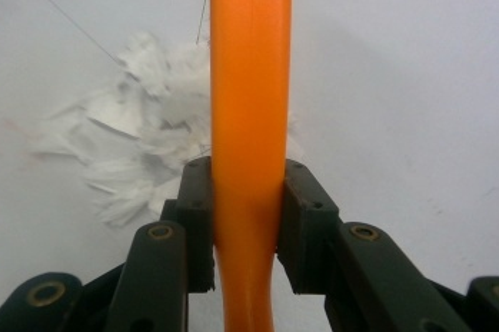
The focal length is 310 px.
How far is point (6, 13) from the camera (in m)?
0.26
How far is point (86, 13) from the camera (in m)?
0.26
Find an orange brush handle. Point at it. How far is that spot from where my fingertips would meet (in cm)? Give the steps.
Where the fingertips would meet: pixel (239, 183), depth ~ 11.2 cm
Orange brush handle: pixel (250, 16), depth ~ 7.8 cm
Forward = object depth - fingertip depth = 7.8 - 11.2 = -3.4 cm
Right of the fingertips ~ 0.0 cm
Down from the fingertips ~ -4.4 cm
Straight-line distance = sqrt(forward**2 + right**2 + down**2) = sqrt((-3.4)**2 + 0.0**2 + (-4.4)**2) = 5.6 cm
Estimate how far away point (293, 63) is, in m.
0.23
